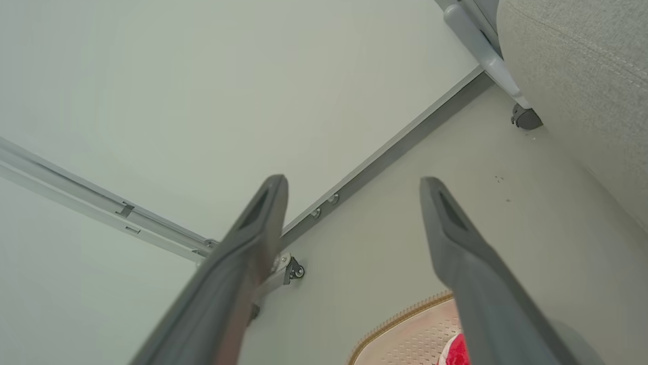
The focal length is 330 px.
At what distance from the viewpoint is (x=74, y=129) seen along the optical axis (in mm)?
830

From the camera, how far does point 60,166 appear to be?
90.2cm

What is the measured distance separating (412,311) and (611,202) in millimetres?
330

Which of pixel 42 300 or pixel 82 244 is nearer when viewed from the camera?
pixel 42 300

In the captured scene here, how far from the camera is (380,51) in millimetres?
705

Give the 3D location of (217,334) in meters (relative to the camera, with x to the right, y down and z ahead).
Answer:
(-0.021, 0.029, 0.067)

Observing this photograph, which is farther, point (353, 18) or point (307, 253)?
point (307, 253)

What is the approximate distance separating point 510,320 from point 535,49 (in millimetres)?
342

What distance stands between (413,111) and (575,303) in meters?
0.509

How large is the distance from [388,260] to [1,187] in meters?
0.890

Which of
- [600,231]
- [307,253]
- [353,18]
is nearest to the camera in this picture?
[600,231]

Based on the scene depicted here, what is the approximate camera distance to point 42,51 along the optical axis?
69.9 cm

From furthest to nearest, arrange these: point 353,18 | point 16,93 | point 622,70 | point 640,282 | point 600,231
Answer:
point 16,93 > point 353,18 > point 600,231 > point 640,282 > point 622,70

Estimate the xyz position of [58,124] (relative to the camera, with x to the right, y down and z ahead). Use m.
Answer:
(-0.652, -0.143, 0.819)

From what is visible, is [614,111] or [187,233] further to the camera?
[187,233]

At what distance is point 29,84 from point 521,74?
38.81 inches

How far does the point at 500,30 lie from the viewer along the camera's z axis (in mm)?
399

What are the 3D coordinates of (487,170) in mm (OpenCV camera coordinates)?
(333, -23, 659)

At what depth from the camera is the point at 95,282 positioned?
794 millimetres

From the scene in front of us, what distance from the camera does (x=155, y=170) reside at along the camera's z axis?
3.007 feet

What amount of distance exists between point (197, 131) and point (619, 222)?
2.799 feet

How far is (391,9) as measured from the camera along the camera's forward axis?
0.649 meters

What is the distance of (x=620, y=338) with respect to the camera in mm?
388
